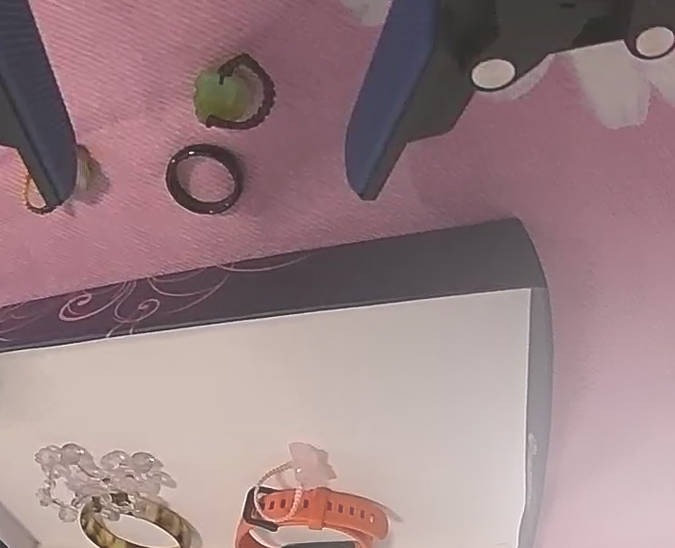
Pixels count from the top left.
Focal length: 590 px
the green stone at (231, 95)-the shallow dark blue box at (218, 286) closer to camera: the green stone
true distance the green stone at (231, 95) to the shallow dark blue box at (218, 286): 0.06 metres
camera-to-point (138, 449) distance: 0.24 metres
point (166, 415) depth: 0.23 metres
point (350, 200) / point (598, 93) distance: 0.08 metres
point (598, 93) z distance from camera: 0.14 metres
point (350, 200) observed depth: 0.17 metres
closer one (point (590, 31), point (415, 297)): point (590, 31)
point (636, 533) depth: 0.26 metres
